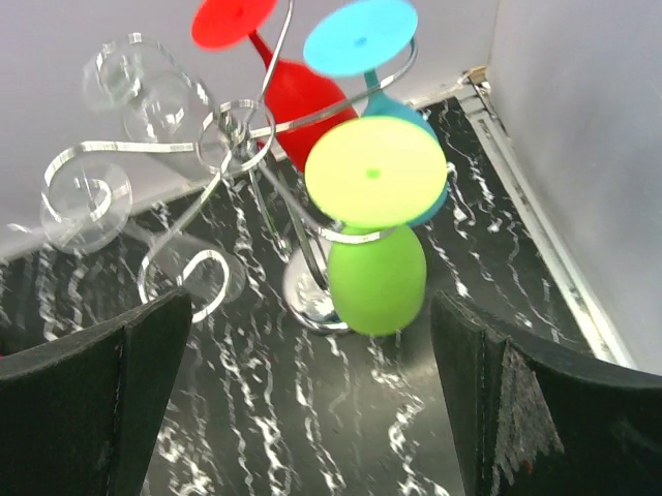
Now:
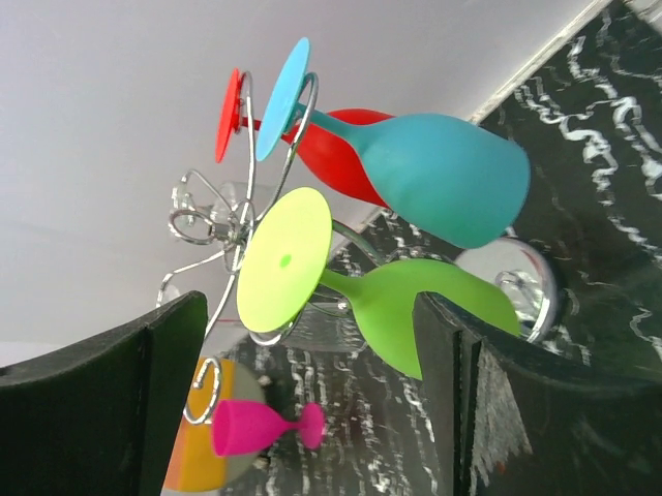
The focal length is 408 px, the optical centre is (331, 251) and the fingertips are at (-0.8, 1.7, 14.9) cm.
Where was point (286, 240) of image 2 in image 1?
[374, 156]
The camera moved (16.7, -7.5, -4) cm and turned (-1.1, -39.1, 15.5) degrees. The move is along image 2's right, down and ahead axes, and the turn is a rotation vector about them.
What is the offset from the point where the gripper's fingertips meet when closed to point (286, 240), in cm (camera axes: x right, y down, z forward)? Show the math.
Match in image 1: (374, 156)
Lens distortion: small
Corrected for the turn = (374, 156) rotated by (1.1, 39.1, -15.5) degrees = (690, 52)
Disparity in x = 690 - 286 = 404 px
Pixels from centre = 690 - 331 = 359 px
Depth = (focal length * move right - pixels from centre * move ahead) / disparity = (408 * 16.7 - 359 * (-4)) / 404 = (6813.6 - (-1436)) / 404 = 8249.6 / 404 = 20.4 cm
Right of the camera = (x - centre x) * depth / focal length = (286 - 331) * 20.4 / 408 = -2.2 cm
Down from the camera = (y - centre y) * depth / focal length = (240 - 251) * 20.4 / 408 = -0.5 cm
Offset = (right, down, depth) - fingertips = (-2.2, -0.5, 20.4) - (-0.8, 1.7, 14.9) = (-1.4, -2.2, 5.5) cm
Would closing now pinch that exact spot? no
